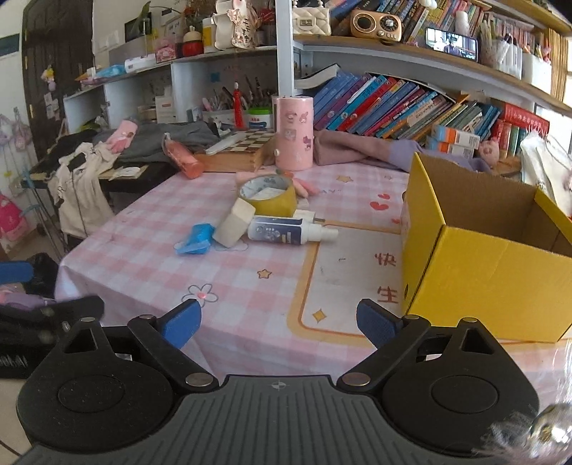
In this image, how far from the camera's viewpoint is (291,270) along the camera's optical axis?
1.002 ft

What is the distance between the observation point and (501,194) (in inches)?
11.49

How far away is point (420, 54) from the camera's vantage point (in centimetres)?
49.4

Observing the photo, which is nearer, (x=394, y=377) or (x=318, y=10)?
(x=394, y=377)

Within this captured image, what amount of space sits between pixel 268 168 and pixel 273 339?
1.425 feet

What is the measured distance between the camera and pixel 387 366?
6.0 cm

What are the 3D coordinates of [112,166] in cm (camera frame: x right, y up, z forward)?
(-45.8, 20.1, 62.8)

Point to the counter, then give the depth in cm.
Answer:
(250, 293), 27.7 cm

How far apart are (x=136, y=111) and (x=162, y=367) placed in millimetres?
1292

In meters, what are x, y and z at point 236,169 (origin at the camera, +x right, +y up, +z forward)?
(-0.086, 0.147, 0.559)

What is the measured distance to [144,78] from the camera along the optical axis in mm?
984

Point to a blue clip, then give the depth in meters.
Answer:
(196,239), 0.325 meters

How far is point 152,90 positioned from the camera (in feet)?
3.34

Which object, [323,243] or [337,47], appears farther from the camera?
[337,47]

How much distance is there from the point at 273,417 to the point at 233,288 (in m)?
0.24

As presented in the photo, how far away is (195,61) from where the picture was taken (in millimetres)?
763

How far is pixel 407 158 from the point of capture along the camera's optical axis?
0.56 metres

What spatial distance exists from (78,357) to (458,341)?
4.41 inches

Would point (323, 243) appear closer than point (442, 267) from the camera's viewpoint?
No
